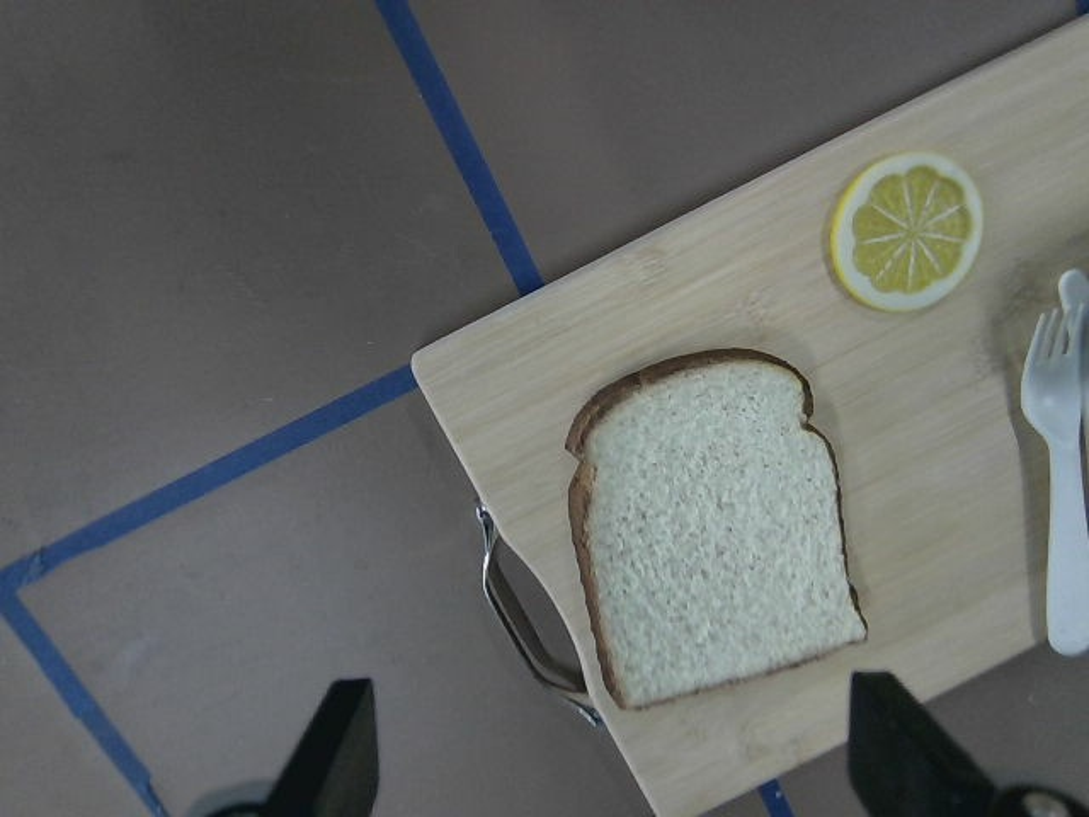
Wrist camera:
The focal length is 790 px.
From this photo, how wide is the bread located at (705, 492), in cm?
Something like 10.4 cm.

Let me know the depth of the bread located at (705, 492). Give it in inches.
It's roughly 12.1 in from the lens.

